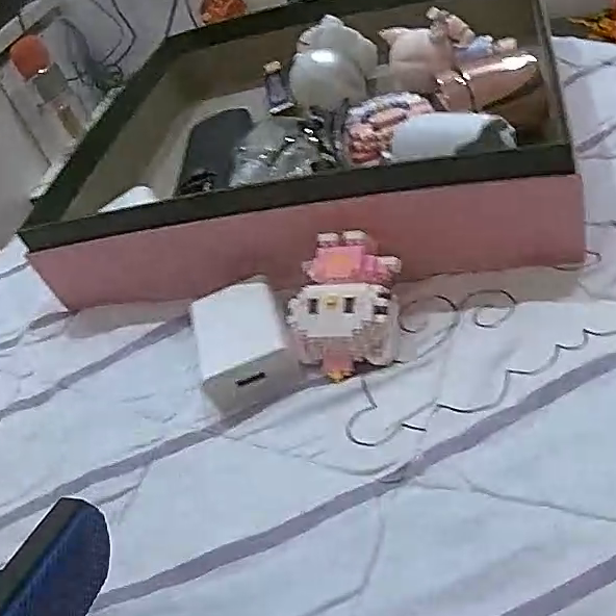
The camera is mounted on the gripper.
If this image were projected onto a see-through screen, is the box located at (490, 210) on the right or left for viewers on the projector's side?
right

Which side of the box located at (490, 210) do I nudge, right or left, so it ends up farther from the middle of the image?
left

